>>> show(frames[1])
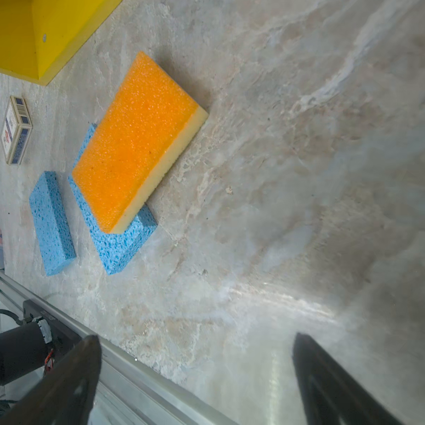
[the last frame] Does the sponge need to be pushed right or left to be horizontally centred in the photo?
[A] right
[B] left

A

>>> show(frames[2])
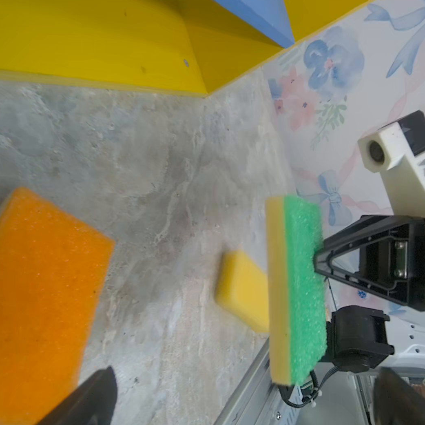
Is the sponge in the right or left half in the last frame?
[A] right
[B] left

A

